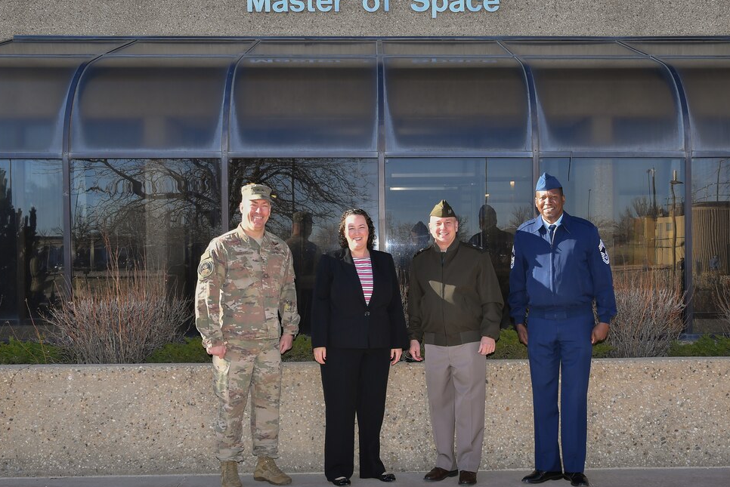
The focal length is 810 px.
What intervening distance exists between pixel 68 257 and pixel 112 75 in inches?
87.3

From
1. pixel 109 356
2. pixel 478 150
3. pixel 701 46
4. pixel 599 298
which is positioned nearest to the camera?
pixel 599 298

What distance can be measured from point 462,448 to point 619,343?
6.43 ft

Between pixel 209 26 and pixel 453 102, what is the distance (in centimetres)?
376

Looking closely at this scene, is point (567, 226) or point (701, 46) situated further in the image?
point (701, 46)

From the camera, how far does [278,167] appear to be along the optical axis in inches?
357

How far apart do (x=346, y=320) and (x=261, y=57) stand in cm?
551

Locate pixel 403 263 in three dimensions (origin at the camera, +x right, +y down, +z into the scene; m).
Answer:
(0.44, 0.22, 9.05)

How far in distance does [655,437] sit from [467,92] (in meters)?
4.73

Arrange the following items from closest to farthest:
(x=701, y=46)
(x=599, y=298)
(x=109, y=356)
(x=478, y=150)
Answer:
(x=599, y=298) < (x=109, y=356) < (x=478, y=150) < (x=701, y=46)

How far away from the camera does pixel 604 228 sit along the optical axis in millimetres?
9119

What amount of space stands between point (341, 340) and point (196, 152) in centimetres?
437

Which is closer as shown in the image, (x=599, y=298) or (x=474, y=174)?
(x=599, y=298)

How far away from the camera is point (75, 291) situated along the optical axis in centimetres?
840

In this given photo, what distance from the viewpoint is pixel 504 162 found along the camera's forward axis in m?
9.05

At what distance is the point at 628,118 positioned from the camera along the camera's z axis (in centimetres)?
919

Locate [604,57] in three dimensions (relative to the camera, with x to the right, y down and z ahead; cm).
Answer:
(300, -233, 1007)

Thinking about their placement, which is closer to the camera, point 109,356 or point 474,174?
point 109,356

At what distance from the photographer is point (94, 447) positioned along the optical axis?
227 inches

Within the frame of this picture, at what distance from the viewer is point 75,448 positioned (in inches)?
226

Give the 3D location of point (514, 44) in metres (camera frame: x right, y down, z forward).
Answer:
(1.99, -2.66, 10.77)

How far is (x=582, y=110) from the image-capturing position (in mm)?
9186

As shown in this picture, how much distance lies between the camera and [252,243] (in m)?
5.39
